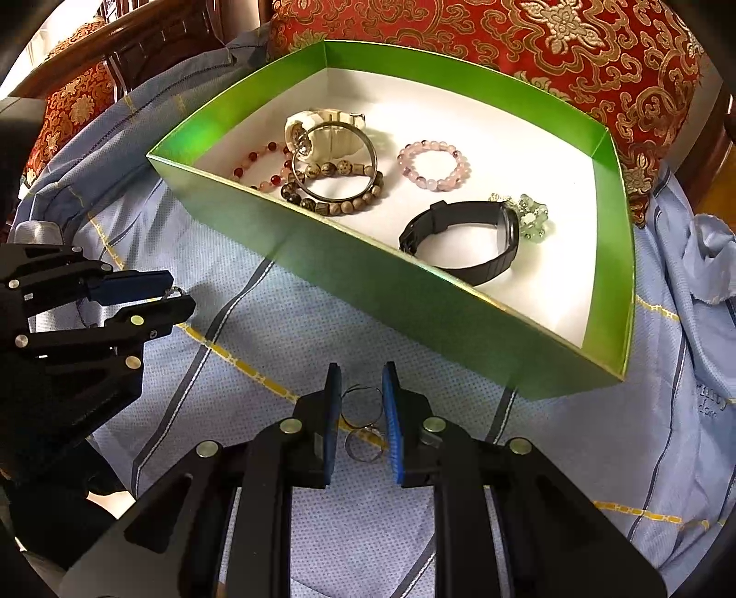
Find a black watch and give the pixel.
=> <464, 249>
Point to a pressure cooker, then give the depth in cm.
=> I can't find the pressure cooker in this picture.
